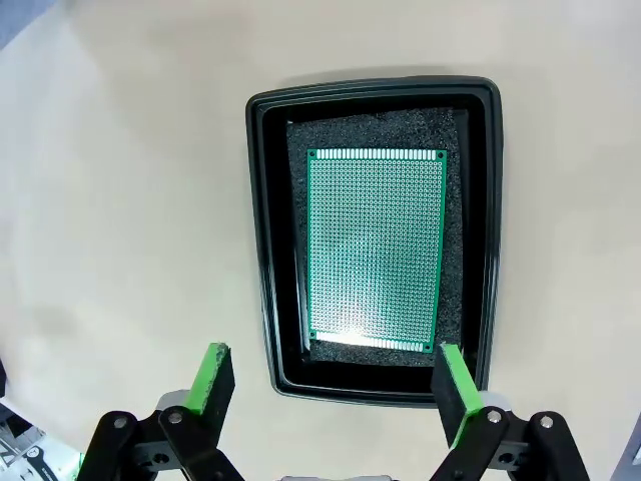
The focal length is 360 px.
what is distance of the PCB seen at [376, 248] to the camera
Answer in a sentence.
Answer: I'd say 21.1 cm.
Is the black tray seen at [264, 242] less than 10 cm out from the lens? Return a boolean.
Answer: False
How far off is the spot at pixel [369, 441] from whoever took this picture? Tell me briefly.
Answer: Somewhere near 25.4 cm.
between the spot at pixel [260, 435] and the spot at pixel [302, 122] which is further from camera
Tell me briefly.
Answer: Probably the spot at pixel [260, 435].
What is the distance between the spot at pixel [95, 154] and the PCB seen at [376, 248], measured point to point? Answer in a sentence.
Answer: The distance is about 25.3 cm.
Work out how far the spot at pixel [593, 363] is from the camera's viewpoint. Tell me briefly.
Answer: Looks like 19.3 cm.
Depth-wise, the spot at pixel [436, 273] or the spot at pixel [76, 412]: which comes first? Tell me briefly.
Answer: The spot at pixel [436, 273].
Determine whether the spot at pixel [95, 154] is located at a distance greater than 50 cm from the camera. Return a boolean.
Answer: False
